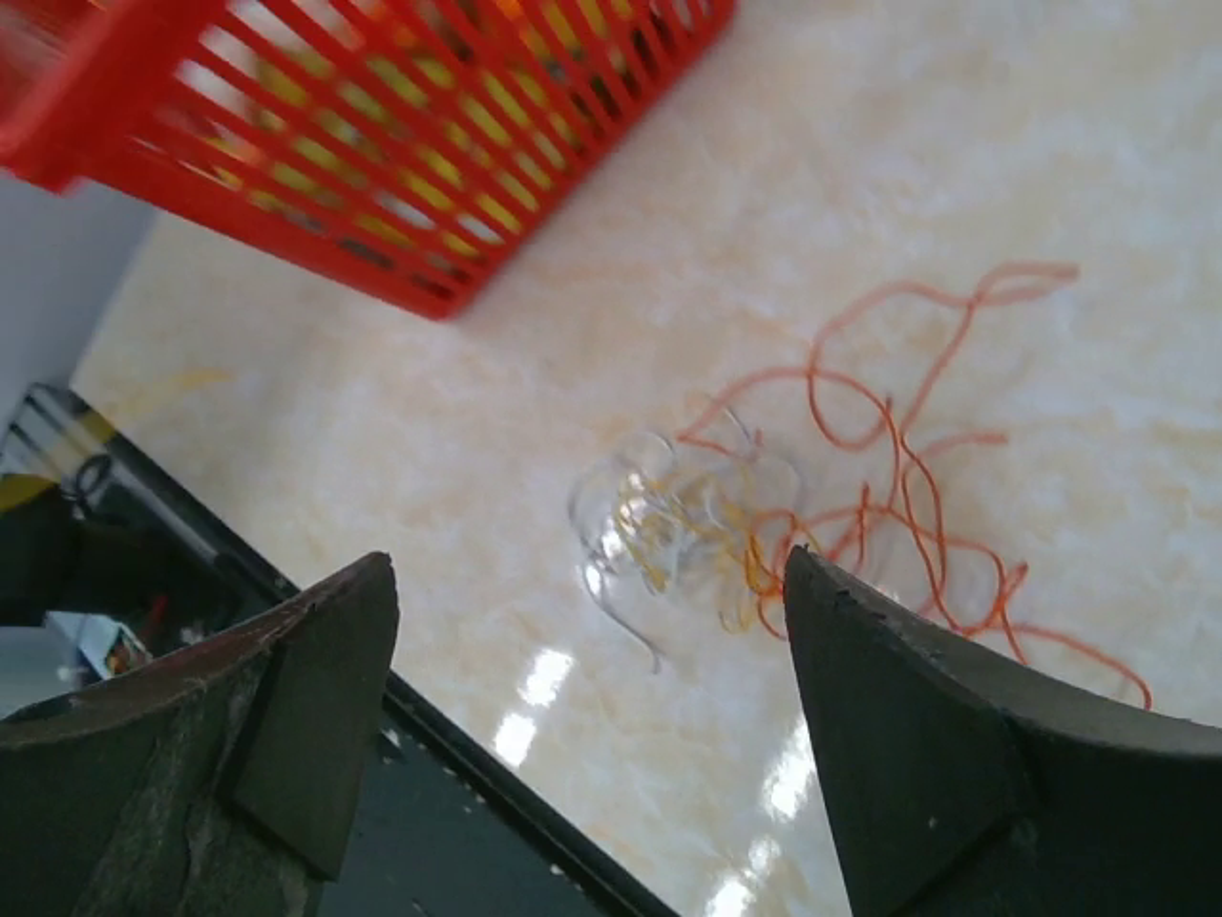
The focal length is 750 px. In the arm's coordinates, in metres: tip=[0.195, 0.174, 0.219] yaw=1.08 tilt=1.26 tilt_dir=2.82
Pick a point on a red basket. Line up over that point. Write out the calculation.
Red basket: at (384, 144)
Going straight down, the gripper lands at: (815, 656)
Gap right in the picture ≈ -0.144 m
Gap up in the picture ≈ 0.223 m
Picture right, in the arm's axes = (cos(yaw), sin(yaw)) = (cos(1.08), sin(1.08)) = (0.471, 0.882)
Picture up, in the arm's axes = (-sin(yaw), cos(yaw)) = (-0.882, 0.471)
Move = gap right * picture right + gap up * picture up = -0.144 * (0.471, 0.882) + 0.223 * (-0.882, 0.471) = (-0.265, -0.022) m
Target = tip + move = (0.195, 0.174) + (-0.265, -0.022) = (-0.070, 0.152) m
Length of the move = sqrt((-0.265)^2 + (-0.022)^2) = 0.266 m
Lined up to begin with (within 0.02 m)? 0.266 >= 0.02, so no
